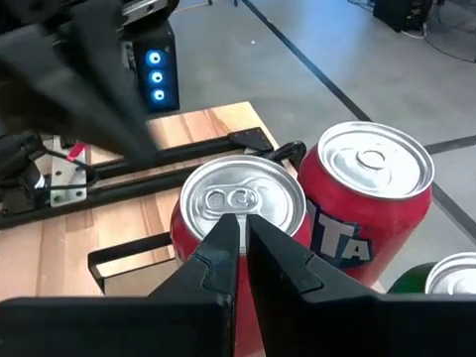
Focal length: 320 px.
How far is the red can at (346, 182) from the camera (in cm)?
14.9
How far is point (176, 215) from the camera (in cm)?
13.7
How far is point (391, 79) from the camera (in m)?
2.28
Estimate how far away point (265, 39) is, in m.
2.78
